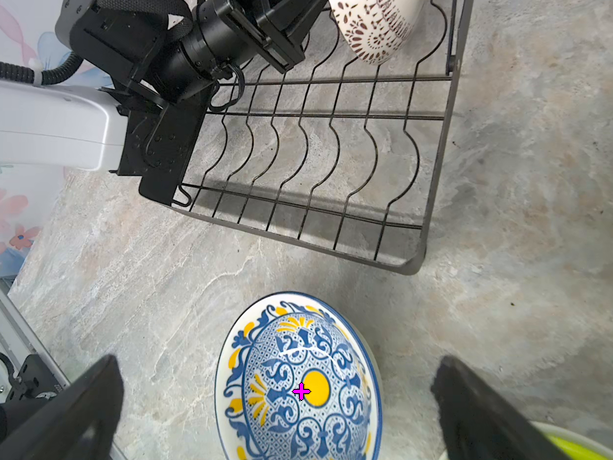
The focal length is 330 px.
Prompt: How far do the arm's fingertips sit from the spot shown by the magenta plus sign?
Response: 19.4 centimeters.

